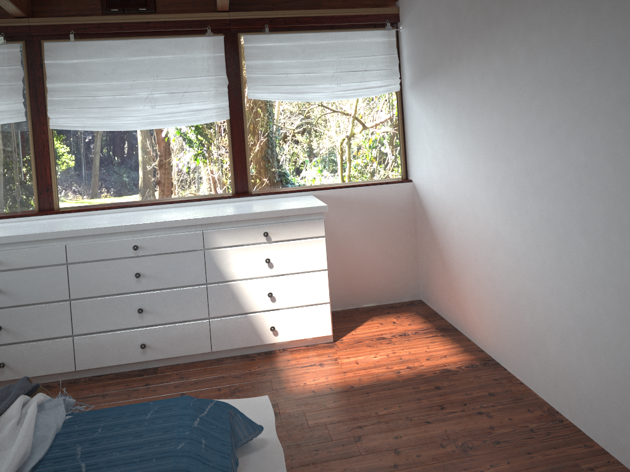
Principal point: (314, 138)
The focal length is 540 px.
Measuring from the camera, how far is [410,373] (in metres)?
2.92

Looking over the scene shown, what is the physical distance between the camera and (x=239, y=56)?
3.97m

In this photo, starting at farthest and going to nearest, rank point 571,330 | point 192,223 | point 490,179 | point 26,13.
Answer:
point 26,13, point 192,223, point 490,179, point 571,330

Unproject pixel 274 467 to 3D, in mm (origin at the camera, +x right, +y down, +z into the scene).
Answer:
(-163, 1334, 2176)

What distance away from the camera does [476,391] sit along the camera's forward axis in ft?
8.83

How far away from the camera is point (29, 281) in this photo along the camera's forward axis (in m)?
3.07

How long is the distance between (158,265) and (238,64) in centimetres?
156

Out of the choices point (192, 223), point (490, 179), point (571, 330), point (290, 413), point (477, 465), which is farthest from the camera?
point (192, 223)

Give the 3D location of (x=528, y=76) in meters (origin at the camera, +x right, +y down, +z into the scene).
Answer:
(1.00, -0.29, 2.50)

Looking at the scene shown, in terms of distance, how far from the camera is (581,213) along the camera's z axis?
7.22 feet

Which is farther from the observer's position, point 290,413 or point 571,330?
point 290,413

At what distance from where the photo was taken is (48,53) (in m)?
3.67

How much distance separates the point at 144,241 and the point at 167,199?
0.74 m

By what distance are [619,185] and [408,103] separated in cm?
218

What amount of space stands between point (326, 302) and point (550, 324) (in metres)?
1.39

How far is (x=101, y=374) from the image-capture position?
10.4ft

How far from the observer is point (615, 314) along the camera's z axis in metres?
2.05

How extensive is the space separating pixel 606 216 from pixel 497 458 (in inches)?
41.9

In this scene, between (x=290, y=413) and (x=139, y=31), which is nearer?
(x=290, y=413)

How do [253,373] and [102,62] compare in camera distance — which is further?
[102,62]

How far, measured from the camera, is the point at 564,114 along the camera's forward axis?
2262mm

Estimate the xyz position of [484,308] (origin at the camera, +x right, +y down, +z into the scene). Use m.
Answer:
(0.98, 0.98, 3.10)

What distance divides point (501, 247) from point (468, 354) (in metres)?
0.72
